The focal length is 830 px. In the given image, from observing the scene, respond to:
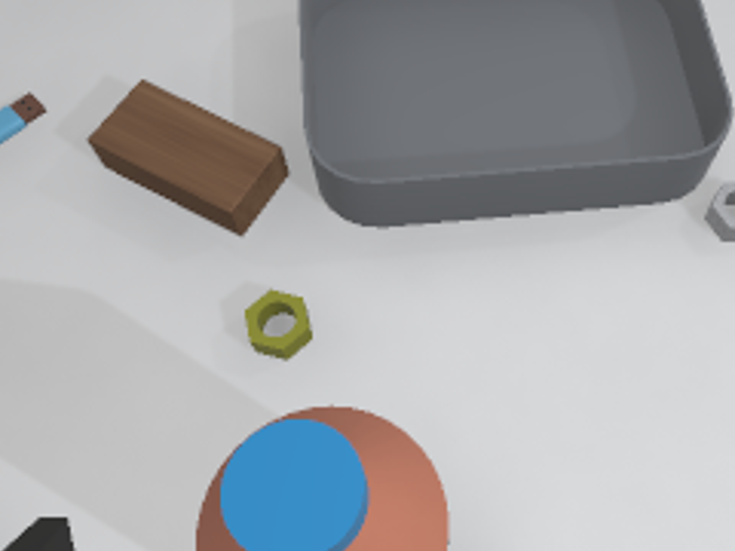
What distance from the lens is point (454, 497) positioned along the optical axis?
342 millimetres

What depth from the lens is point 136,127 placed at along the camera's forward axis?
404 mm

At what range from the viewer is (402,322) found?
378 mm

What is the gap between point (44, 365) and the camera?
0.383 metres

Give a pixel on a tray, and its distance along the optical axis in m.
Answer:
(506, 74), 0.431 m

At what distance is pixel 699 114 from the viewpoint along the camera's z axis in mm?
407

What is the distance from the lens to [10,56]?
0.461 meters

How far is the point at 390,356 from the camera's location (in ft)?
1.219

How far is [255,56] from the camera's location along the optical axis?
451mm

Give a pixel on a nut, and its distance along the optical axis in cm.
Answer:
(277, 307), 37.8 cm

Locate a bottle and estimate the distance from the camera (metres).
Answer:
(313, 515), 0.175 metres
